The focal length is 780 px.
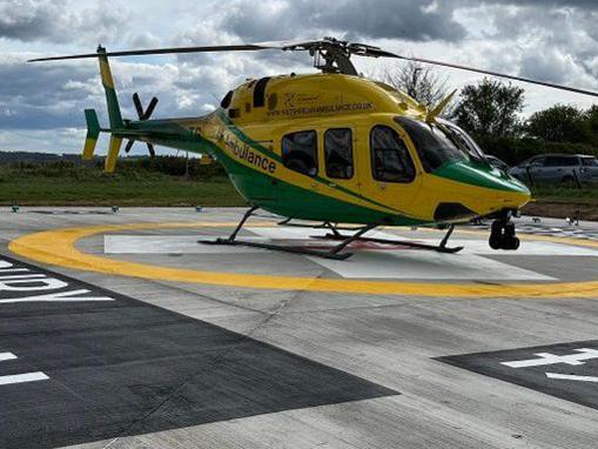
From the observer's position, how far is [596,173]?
3581 centimetres

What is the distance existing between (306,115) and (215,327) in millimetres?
6537

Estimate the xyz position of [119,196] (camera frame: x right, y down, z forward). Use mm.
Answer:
(-6944, -1073, 29996)

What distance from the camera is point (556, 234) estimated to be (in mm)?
18626

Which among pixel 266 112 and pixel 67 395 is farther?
pixel 266 112

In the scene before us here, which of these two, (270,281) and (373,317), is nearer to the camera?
(373,317)

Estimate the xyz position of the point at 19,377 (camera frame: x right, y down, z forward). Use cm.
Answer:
(-177, 97, 497)

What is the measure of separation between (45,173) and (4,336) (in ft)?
135

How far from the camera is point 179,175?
48.6 m

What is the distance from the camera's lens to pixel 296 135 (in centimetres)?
1254

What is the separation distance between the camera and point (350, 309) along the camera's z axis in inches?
305

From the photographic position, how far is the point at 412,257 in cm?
1241

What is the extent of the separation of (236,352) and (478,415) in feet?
6.51

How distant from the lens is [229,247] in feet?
43.3

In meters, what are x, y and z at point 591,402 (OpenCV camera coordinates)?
(1.79, 1.09, 4.80)

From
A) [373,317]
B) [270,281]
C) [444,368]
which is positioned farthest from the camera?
[270,281]

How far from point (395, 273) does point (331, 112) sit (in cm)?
303

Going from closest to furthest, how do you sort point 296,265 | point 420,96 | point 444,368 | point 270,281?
point 444,368
point 270,281
point 296,265
point 420,96

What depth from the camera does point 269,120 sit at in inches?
519

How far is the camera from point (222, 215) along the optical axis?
855 inches

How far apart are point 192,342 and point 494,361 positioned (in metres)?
2.29

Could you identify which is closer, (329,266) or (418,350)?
(418,350)

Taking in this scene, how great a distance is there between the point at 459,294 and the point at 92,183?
32.2 m
